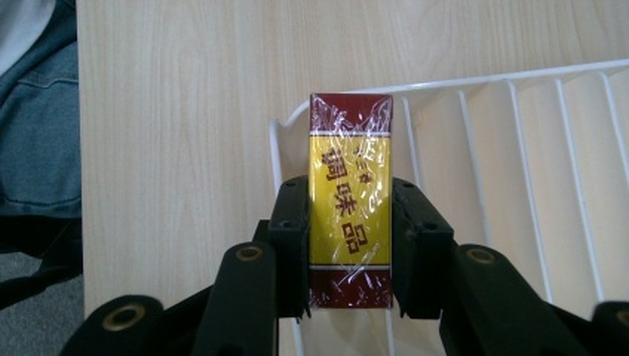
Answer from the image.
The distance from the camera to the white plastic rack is 219 mm.
